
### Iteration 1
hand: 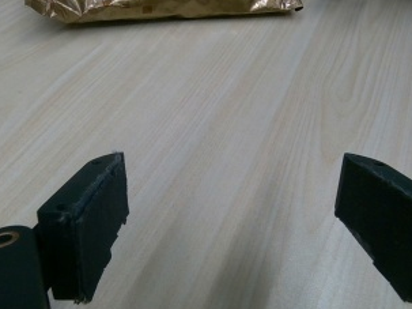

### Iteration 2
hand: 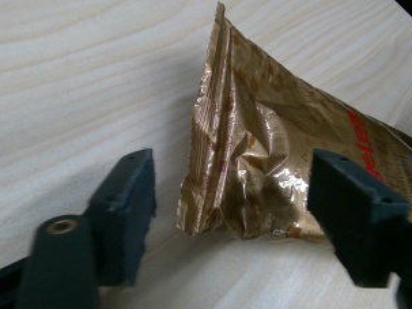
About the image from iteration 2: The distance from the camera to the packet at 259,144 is 11.3 centimetres.
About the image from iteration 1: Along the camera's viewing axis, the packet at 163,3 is 20.2 centimetres out.
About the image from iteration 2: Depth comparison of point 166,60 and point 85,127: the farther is point 166,60.
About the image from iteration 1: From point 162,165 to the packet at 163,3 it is 12.1 centimetres.
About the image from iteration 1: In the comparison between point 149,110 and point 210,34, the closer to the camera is point 149,110.
